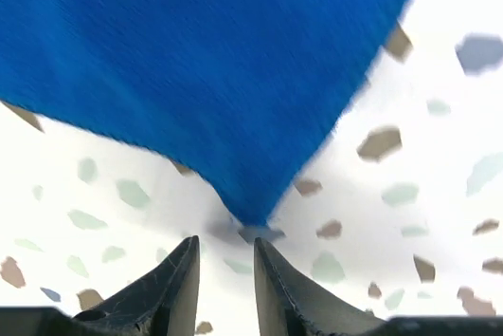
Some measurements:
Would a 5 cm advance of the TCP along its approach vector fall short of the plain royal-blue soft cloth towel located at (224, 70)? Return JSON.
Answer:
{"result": false}
